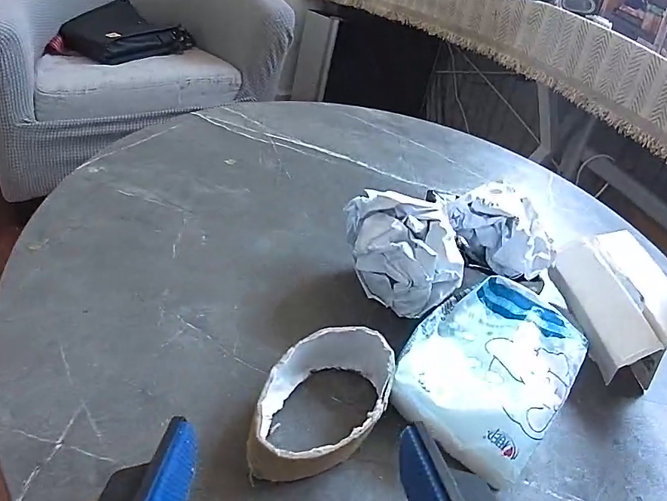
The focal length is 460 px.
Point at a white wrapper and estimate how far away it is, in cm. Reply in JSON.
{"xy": [409, 262], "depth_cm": 17.0}
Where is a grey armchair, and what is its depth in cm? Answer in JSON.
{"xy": [53, 109], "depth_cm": 79.8}
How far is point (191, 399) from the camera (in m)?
0.151
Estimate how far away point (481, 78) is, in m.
1.408
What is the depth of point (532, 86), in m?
1.235
